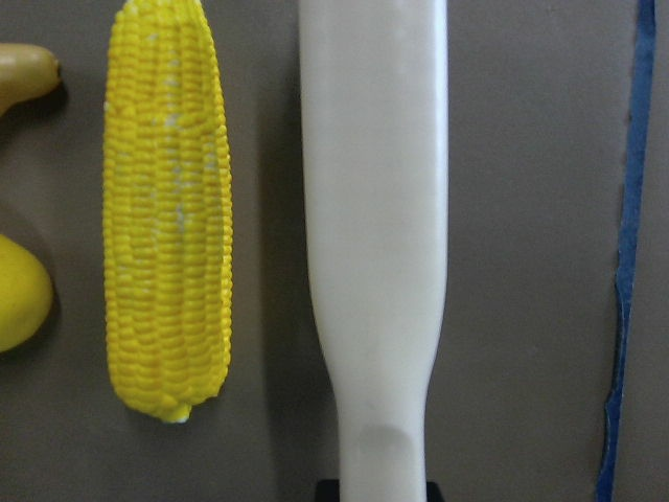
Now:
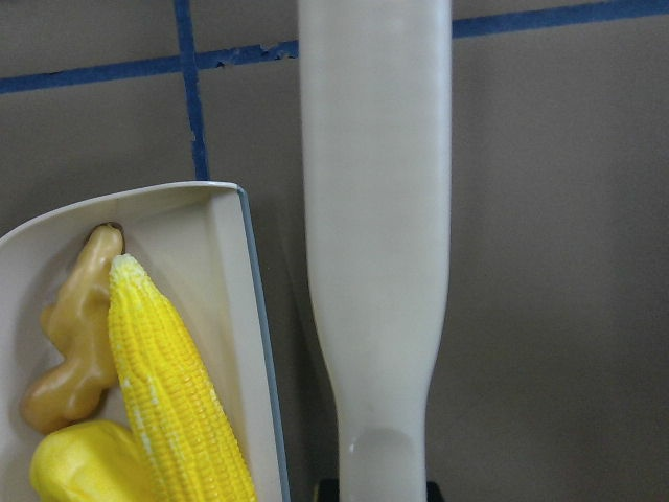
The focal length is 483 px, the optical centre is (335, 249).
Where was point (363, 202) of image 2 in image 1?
moved
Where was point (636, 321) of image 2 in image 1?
hidden
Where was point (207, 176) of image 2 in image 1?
out of view
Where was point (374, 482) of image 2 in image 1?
moved
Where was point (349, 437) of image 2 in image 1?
moved
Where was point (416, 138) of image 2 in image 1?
moved
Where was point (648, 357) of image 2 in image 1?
hidden
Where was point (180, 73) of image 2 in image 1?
out of view
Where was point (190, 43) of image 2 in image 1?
out of view
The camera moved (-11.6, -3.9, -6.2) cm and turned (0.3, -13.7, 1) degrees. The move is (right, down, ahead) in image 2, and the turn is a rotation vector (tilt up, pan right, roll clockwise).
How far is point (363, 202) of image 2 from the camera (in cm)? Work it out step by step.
In image 1: it moved, so can't triangulate
Estimated depth ≈ 11.4 cm
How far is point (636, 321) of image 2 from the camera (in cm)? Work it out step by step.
In image 1: hidden, so can't triangulate
Estimated depth ≈ 28.4 cm
